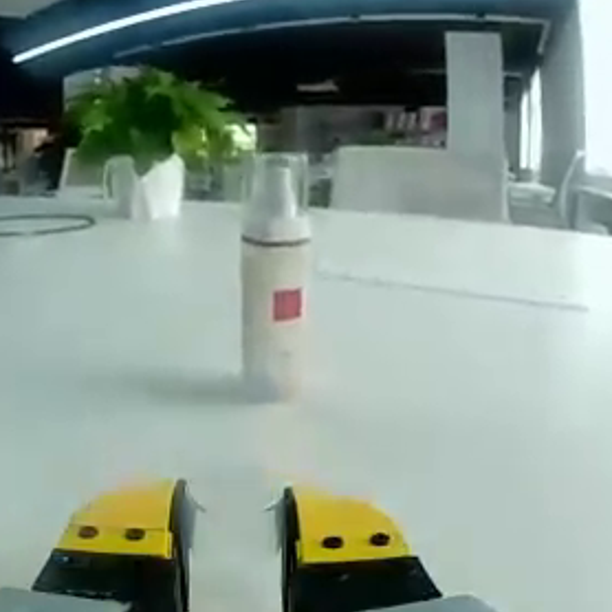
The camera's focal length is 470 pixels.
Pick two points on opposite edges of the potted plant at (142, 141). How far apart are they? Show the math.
Real size ≈ 26.2 cm
Edge pixels: (105, 173), (207, 88)
Apparent size = √((207 - 105)² + (173 - 88)²) = 133 px
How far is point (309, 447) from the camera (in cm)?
19.0
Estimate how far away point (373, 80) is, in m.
4.808
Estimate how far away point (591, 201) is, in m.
1.863
